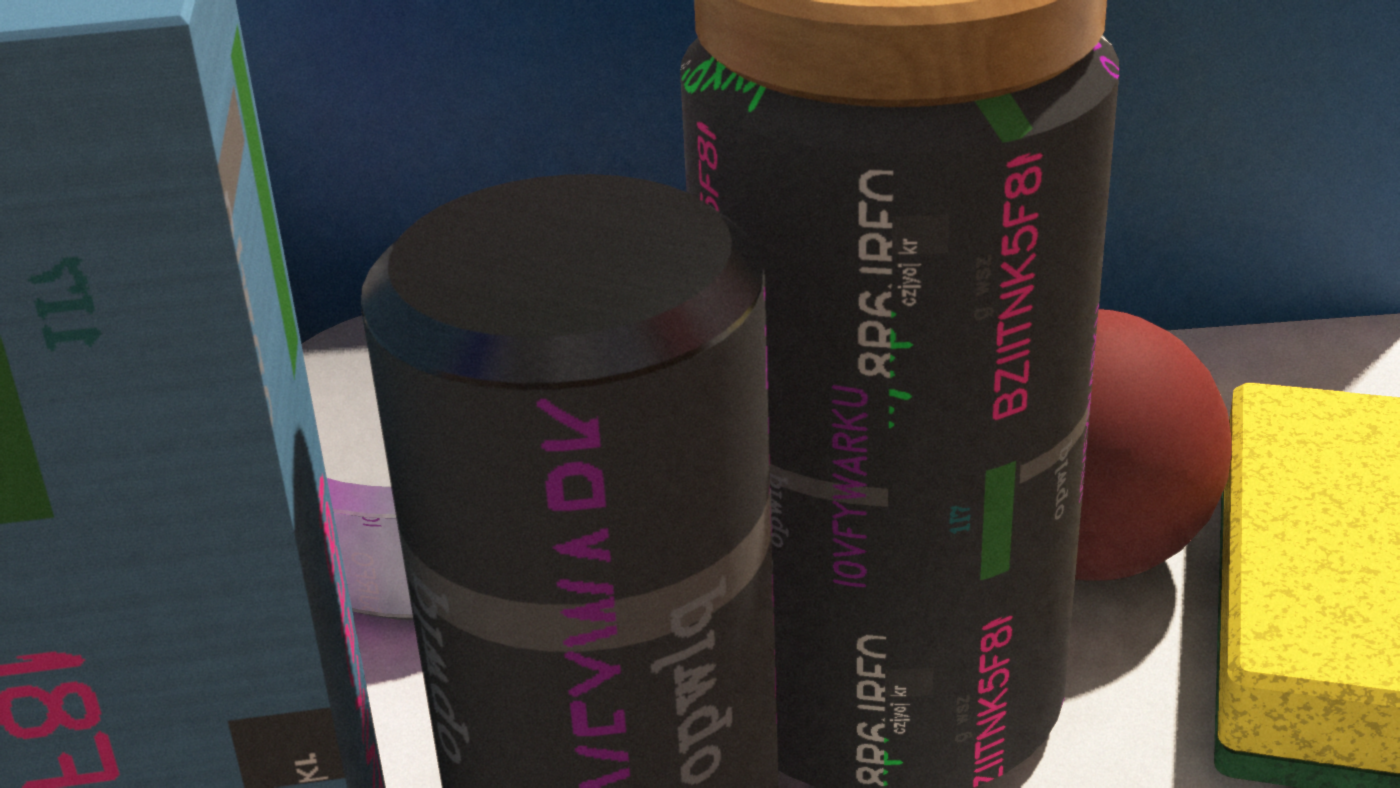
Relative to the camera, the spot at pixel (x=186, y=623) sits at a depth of 22.9 cm.
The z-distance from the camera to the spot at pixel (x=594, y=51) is 41.6 cm.
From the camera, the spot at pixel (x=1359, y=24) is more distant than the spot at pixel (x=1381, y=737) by 10.8 cm.
